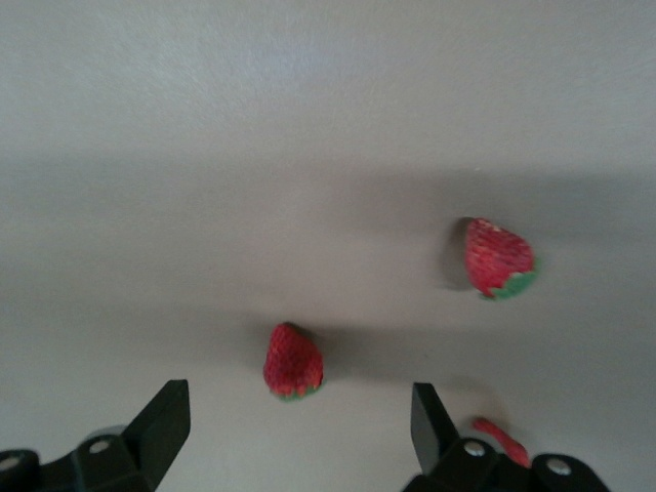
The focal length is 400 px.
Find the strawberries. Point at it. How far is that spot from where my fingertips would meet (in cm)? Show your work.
Where the fingertips would meet: pixel (304, 392), depth ≈ 16.4 cm
Strawberries: pixel (293, 361), depth ≈ 20.2 cm
Forward = object depth - fingertip depth = 20.2 - 16.4 = 3.8 cm
Right of the fingertips ≈ -0.8 cm
Down from the fingertips ≈ -0.2 cm
Straight-line distance = √(forward² + right² + down²) = √(3.8² + (-0.8)² + (-0.2)²) = 3.9 cm
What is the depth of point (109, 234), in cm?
21.2
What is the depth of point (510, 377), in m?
0.210
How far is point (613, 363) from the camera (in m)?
0.200
